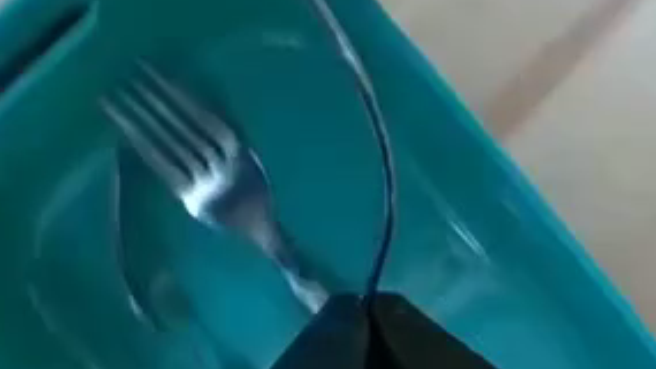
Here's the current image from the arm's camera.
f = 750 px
In the actual world, point [558, 109] is how far from the silver fork @ [353, 61]?
1) 0.062 meters
2) 0.127 meters
1)
Tell which is farther away: point [387, 363] or the silver fork @ [353, 61].
1) the silver fork @ [353, 61]
2) point [387, 363]
1)
Depth to point [595, 298], please.
1) 0.187 meters
2) 0.325 meters
1)
